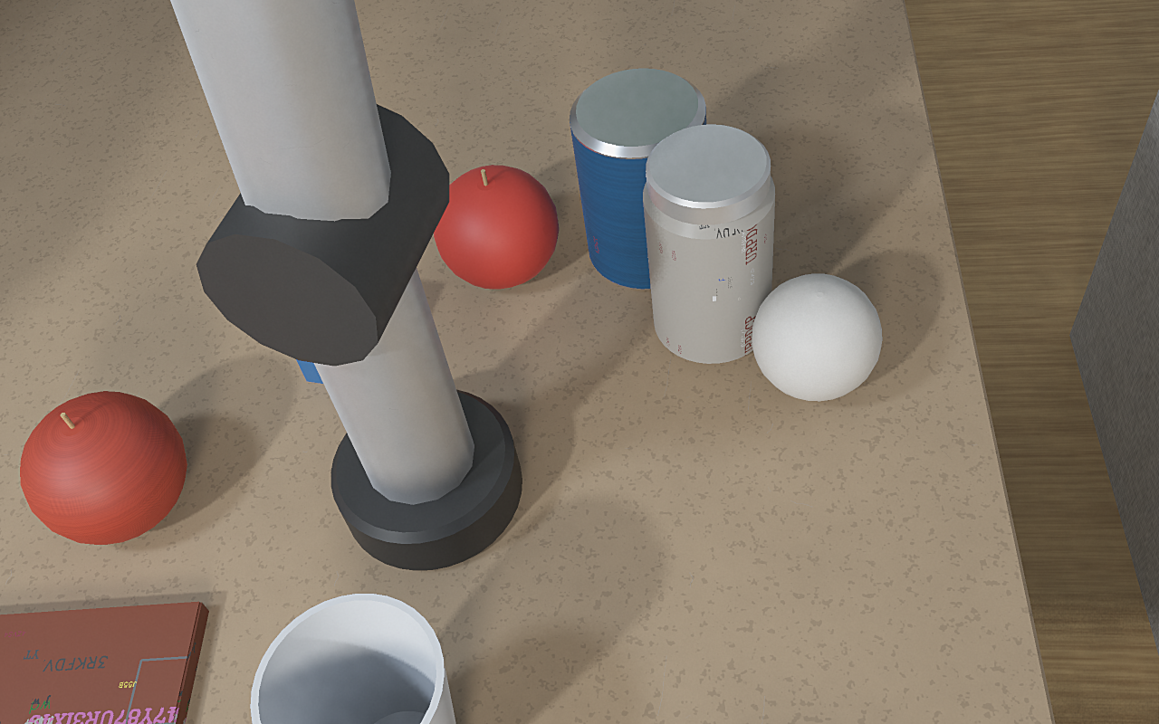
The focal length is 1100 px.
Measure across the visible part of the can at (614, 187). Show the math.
Real span ≈ 11.7 cm
Opposite edges: (590, 259), (654, 69)
Span in pixels = √((654 − 590)² + (259 − 69)²) = 200 px
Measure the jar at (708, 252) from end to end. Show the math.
Real span ≈ 13.0 cm
Opposite edges: (708, 125), (708, 363)
Span in pixels = 363 − 125 = 238 px
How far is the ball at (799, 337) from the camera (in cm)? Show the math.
Real span ≈ 6.4 cm
Opposite edges: (752, 337), (881, 337)
Span in pixels = 881 − 752 = 129 px
Distance = focal length × real span ÷ span in pixels = 1100 × 6.4 ÷ 129 = 54.6 cm
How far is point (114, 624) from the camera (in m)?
0.543
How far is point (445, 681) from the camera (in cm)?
42.3
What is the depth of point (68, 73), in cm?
86.9
